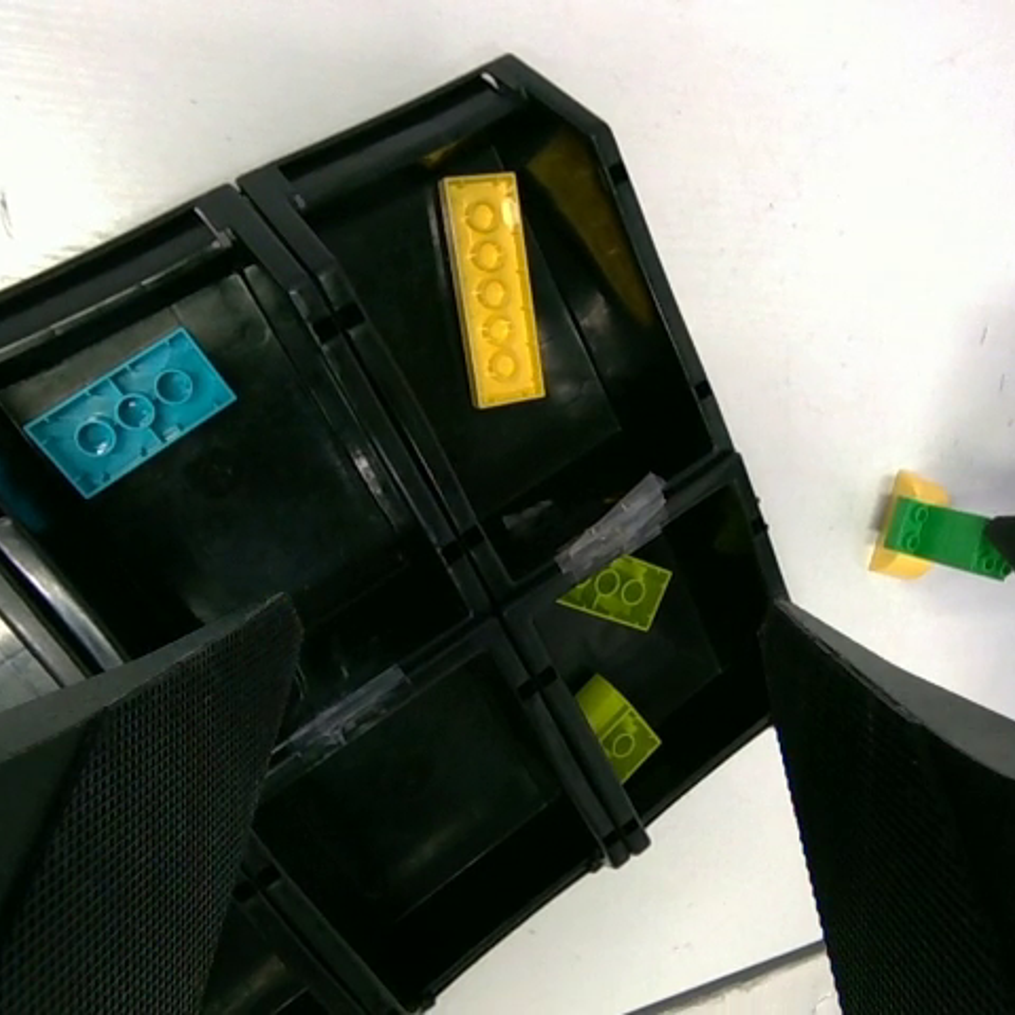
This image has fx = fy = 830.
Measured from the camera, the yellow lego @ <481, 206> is 342 millimeters away.
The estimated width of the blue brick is 32 millimeters.
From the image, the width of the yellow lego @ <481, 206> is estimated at 33 millimeters.
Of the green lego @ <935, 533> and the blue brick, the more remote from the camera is the green lego.
